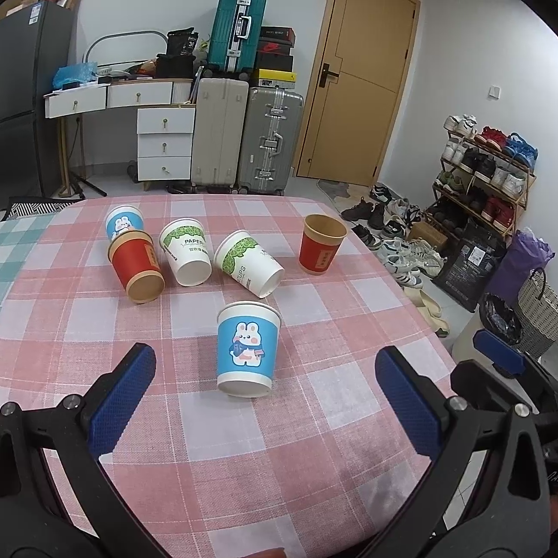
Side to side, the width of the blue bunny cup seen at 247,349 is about 5.9 cm.
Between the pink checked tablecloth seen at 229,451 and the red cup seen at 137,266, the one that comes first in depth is the pink checked tablecloth.
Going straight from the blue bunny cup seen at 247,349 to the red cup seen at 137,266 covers 17.8 cm.
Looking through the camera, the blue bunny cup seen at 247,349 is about 24.2 cm away.
